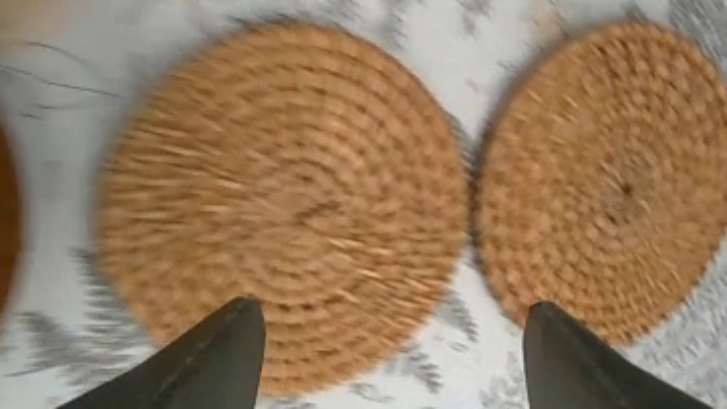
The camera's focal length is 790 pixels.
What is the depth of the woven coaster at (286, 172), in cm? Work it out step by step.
Actual size ≈ 9.7 cm
Opposite edges: (127, 127), (447, 281)
Apparent size = √((447 − 127)² + (281 − 127)²) = 355 px
Distance = focal length × actual size / apparent size = 790 × 9.7 / 355 = 21.6 cm
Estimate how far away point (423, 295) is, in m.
0.225
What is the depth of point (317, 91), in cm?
19.9
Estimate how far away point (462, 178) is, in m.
0.222
